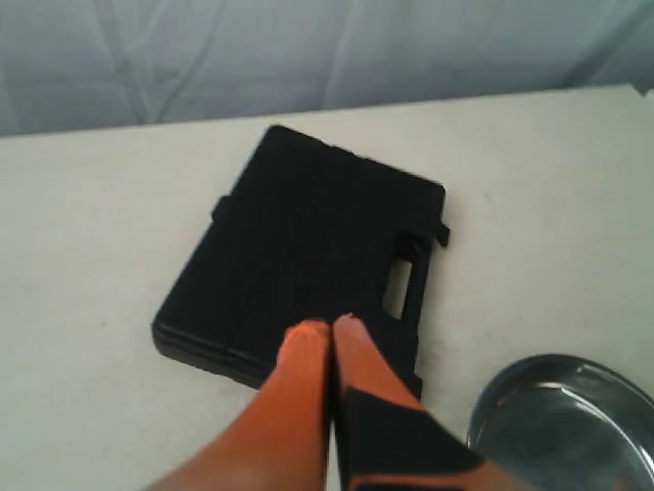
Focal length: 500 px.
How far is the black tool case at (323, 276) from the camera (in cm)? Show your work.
Actual size ≈ 21.8 cm
Edge pixels: (205, 234), (419, 310)
Size in the image = √((419 − 205)² + (310 − 234)²) = 227 px
Depth = focal length × actual size / size in the image = 500 × 21.8 / 227 = 48.0 cm
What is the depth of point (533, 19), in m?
0.775
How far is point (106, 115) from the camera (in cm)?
63.8
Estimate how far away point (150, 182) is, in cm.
53.9
